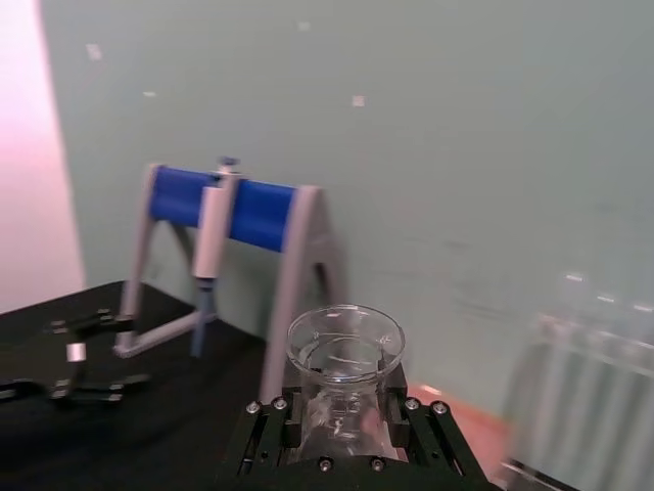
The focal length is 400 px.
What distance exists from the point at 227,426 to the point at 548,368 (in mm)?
344

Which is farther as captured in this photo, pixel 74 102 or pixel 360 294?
pixel 74 102

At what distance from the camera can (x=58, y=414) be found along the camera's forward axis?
46.0cm

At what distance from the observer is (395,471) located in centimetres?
10.1

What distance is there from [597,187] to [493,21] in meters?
0.17

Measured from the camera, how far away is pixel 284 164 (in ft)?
1.75

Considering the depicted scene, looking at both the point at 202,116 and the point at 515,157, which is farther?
the point at 202,116

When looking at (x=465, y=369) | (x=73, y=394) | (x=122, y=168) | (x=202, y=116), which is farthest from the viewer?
(x=122, y=168)

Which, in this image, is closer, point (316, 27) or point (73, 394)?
point (73, 394)

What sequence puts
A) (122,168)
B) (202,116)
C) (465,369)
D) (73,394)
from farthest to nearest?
(122,168) → (202,116) → (465,369) → (73,394)

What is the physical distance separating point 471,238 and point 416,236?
0.06 metres

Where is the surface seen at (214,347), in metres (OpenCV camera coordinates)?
(-0.169, 0.155, 0.614)

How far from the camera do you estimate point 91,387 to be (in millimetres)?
344

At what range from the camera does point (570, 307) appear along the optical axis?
1.174 ft

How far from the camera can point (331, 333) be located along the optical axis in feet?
0.54

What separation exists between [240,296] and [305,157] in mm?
267

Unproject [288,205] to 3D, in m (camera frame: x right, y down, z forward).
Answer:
(-0.037, -0.042, 0.417)

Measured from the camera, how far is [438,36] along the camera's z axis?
1.232 ft

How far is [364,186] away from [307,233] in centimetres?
10.7

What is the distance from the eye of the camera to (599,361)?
1.156ft

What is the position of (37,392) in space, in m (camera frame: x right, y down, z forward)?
(-0.244, 0.124, 0.338)

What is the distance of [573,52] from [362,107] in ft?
0.66

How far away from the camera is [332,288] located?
46.2 centimetres
